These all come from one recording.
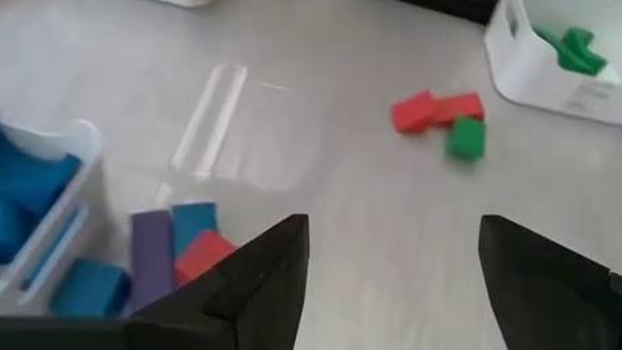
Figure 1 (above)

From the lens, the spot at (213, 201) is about 333mm away.
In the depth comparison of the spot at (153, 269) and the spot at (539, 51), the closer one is the spot at (153, 269).
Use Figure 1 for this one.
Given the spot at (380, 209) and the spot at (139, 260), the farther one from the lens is the spot at (380, 209).
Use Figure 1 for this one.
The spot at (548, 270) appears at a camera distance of 72mm.
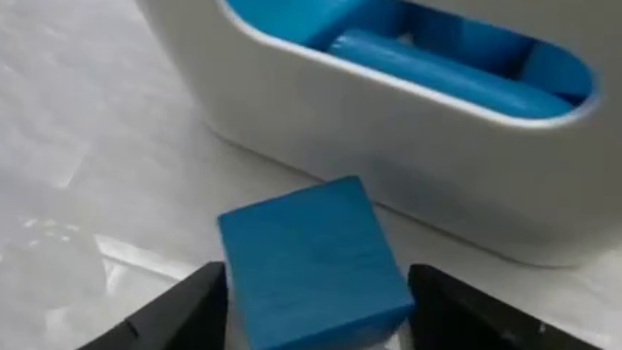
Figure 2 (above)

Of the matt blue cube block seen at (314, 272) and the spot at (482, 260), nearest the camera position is the matt blue cube block seen at (314, 272).
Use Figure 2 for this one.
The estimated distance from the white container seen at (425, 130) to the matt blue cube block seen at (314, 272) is 32mm.
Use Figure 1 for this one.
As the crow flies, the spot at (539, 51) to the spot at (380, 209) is 225mm.
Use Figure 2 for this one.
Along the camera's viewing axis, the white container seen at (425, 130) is 82mm out.
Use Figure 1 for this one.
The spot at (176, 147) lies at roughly 356mm from the camera.
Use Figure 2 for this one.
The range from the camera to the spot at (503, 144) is 75mm.
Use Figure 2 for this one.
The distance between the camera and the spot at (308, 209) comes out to 94mm.
